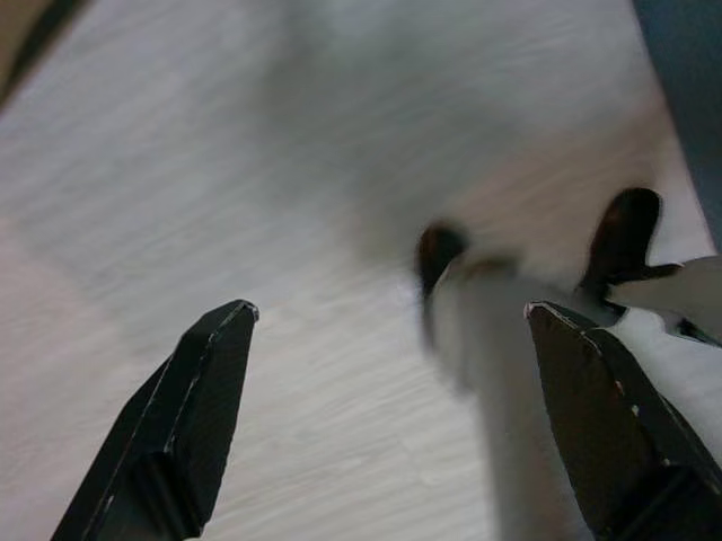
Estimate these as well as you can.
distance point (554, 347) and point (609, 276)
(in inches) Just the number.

21.7

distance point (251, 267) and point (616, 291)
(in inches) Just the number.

18.6

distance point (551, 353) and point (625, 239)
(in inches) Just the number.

22.0

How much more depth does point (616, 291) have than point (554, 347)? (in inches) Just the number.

18.5

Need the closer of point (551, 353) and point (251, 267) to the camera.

point (551, 353)

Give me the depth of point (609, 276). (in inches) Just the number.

22.9

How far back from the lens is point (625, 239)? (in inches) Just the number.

22.8

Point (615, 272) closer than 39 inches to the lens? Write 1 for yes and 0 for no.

1

